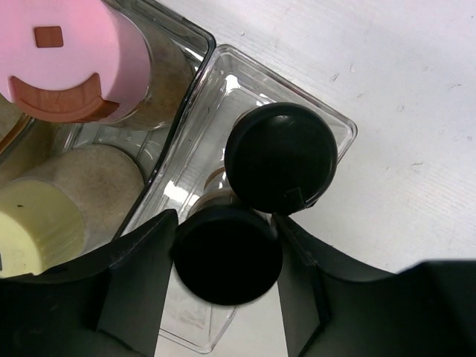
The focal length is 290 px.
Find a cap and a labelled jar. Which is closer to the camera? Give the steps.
Cap: at (281, 148), depth: about 9.8 cm
Labelled jar: at (67, 207), depth: about 13.4 cm
Comparison: 9.8 < 13.4
Closer to the camera: cap
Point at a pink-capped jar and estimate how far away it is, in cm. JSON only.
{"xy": [82, 62], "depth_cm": 9.4}
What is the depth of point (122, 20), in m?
0.10
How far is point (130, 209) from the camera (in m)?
0.18
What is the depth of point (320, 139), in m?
0.10
